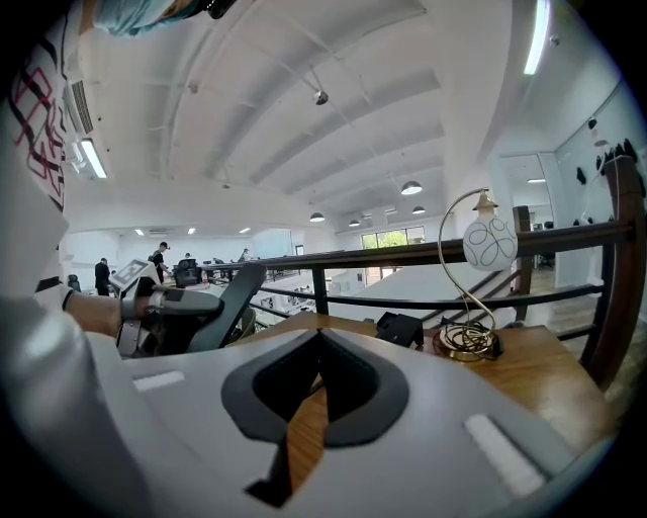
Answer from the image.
The picture puts the held handset located at x=229, y=289 at a depth of 0.22 m.
The depth at pixel x=356, y=168 is 4.57 m.
The distance from the camera to pixel x=334, y=158 exceeds that to pixel x=215, y=307 by 3.99 m.
Of pixel x=249, y=149 and pixel x=366, y=256, the camera is closer to pixel x=366, y=256.
distance from the held handset located at x=229, y=289 to pixel x=215, y=307 is roughly 0.04 m
In this image, the depth of pixel x=179, y=218 is roughly 3.75 m.
In camera coordinates, pixel x=363, y=174 has a depth of 4.87 m.
